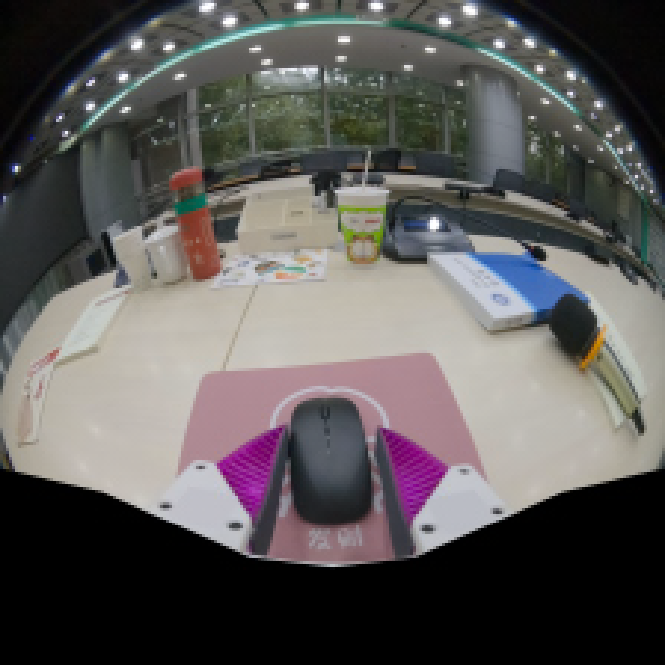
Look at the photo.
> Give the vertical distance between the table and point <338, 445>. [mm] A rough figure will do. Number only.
30
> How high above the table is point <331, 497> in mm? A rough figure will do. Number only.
29
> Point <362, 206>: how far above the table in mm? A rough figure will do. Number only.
112
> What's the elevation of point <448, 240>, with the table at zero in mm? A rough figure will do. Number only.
32
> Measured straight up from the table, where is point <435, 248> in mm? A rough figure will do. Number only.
23
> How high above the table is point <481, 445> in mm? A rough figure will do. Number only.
0
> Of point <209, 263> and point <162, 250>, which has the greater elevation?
point <162, 250>
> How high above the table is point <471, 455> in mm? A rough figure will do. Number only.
0
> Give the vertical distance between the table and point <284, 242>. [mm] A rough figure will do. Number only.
18
